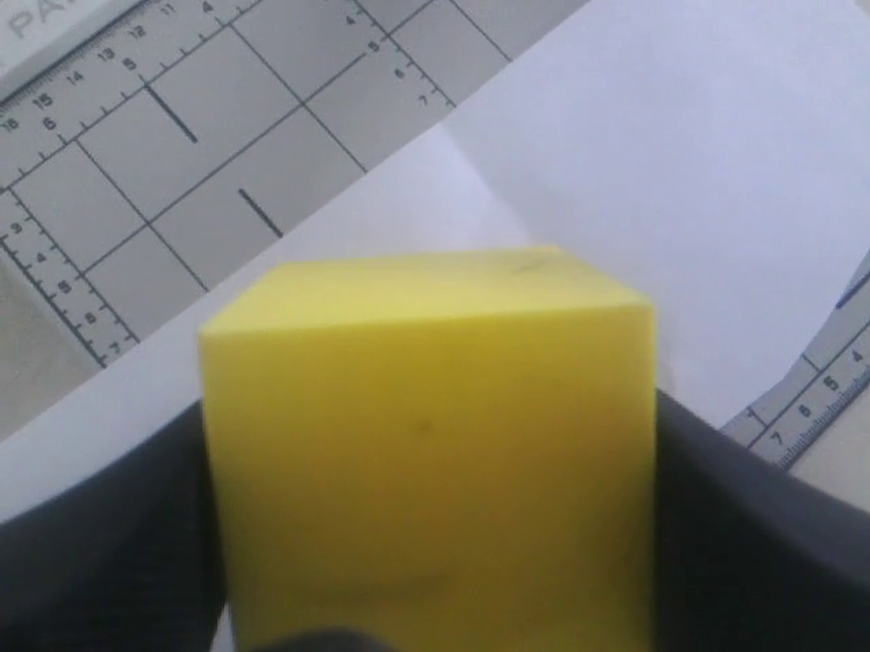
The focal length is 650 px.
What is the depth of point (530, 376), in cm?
9.4
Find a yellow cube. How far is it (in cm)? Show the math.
Pixel: (430, 427)
Edges: (208, 450), (654, 450)
Apparent size = 654 - 208 = 446 px
Actual size ≈ 6.5 cm
Distance from the camera = focal length × actual size / apparent size = 650 × 6.5 / 446 = 9.5 cm
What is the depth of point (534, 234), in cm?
17.4
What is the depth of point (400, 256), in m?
0.170
